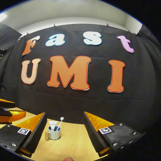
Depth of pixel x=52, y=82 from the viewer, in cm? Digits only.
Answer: 55.8
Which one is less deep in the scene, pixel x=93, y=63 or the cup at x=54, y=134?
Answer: cup at x=54, y=134
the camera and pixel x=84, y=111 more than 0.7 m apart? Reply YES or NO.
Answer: NO
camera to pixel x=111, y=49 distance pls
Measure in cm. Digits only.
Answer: 56.1
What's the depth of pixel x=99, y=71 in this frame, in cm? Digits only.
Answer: 54.3
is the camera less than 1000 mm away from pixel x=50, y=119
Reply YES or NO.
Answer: YES
